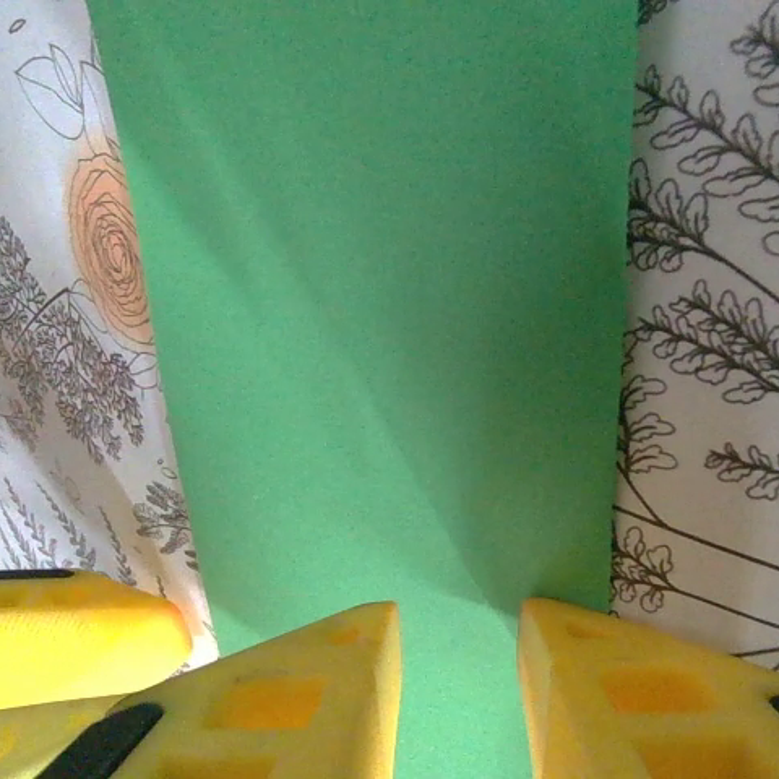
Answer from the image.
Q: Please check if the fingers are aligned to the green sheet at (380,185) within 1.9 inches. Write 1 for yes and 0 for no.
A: 0
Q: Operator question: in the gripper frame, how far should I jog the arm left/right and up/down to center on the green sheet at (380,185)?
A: 0.4 inches to the left; 2.4 inches up
